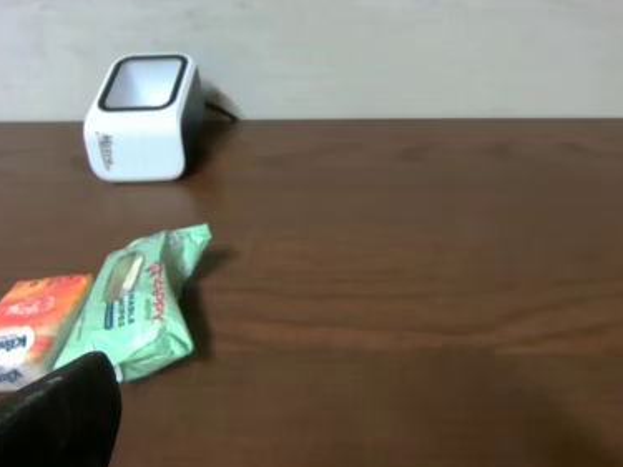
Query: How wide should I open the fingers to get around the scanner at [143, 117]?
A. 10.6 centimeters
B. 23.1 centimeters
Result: A.
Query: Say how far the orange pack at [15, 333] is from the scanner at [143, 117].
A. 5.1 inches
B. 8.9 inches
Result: B.
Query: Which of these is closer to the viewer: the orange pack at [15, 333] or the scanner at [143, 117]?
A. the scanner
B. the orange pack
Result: B.
